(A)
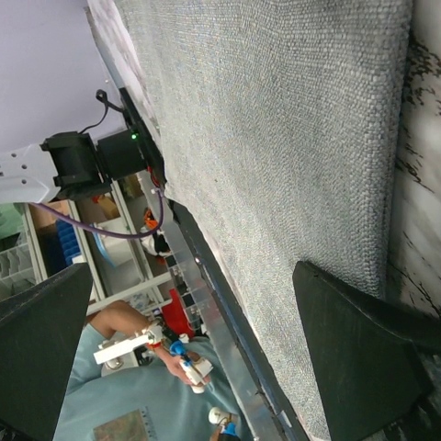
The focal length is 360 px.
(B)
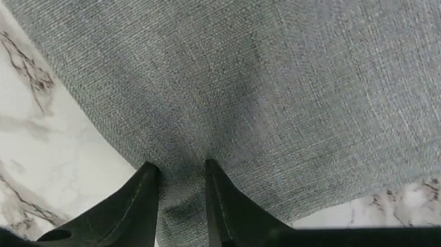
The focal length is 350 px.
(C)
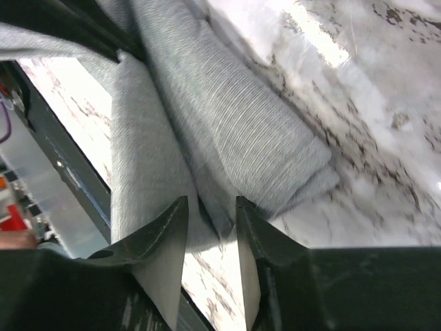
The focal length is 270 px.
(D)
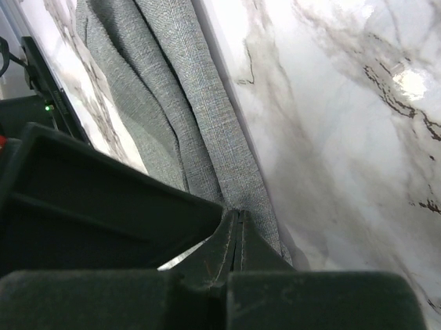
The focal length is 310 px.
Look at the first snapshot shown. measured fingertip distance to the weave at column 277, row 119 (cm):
6.8
